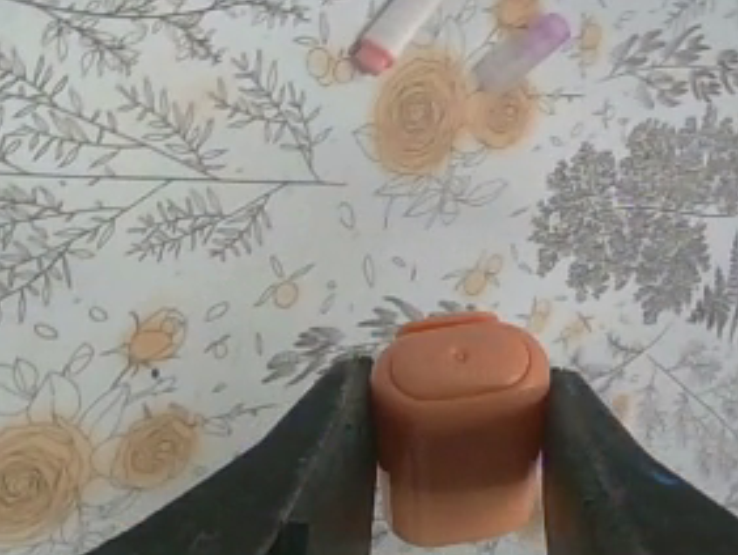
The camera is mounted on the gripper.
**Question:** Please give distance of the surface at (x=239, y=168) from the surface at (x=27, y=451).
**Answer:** ~10.3 cm

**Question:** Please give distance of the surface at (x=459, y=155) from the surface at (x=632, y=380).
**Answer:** ~18.5 cm

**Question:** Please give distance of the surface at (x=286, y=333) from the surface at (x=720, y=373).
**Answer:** ~30.2 cm

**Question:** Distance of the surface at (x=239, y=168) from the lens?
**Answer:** ~31.8 cm

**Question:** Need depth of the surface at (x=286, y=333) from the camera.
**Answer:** ~35.2 cm

